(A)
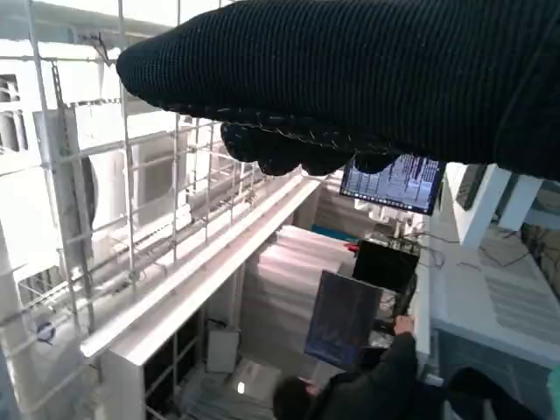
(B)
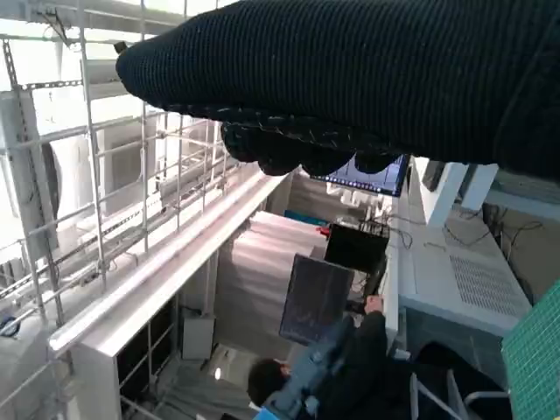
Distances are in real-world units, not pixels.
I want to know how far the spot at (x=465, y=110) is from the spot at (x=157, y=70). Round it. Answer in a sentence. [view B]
Going straight from the spot at (x=465, y=110) to the spot at (x=157, y=70) covers 6 cm.

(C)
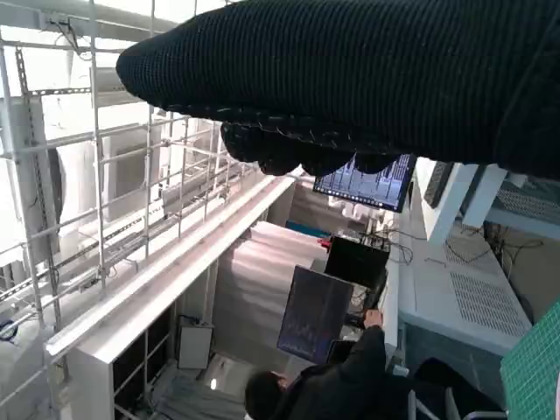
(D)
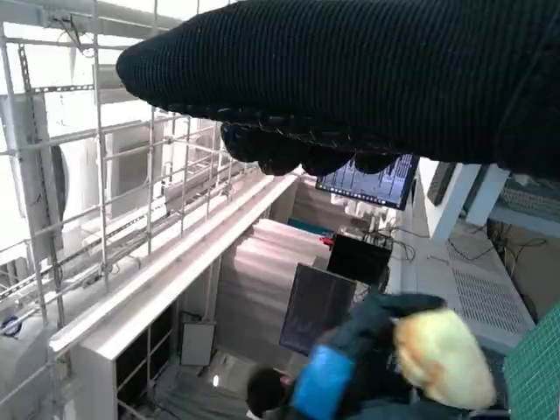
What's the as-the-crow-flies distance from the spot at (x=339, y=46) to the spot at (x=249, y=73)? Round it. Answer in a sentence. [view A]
Measured point to point, the spot at (x=339, y=46) and the spot at (x=249, y=73) are 2 cm apart.

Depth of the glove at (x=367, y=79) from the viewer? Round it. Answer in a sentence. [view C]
The depth of the glove at (x=367, y=79) is 6 cm.

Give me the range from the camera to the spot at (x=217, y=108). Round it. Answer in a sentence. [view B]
Looking through the camera, the spot at (x=217, y=108) is about 7 cm away.

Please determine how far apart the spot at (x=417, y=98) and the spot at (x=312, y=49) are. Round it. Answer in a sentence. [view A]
From the spot at (x=417, y=98) to the spot at (x=312, y=49) it is 2 cm.

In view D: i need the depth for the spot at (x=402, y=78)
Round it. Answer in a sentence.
Relative to the camera, the spot at (x=402, y=78) sits at a depth of 6 cm.

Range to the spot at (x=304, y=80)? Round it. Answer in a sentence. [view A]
From the lens, the spot at (x=304, y=80) is about 6 cm away.

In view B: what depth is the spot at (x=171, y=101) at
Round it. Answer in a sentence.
Relative to the camera, the spot at (x=171, y=101) sits at a depth of 7 cm.

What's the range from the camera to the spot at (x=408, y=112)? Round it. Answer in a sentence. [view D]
The spot at (x=408, y=112) is at a depth of 6 cm.

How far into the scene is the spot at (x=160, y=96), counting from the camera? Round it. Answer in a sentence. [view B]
The depth of the spot at (x=160, y=96) is 7 cm.

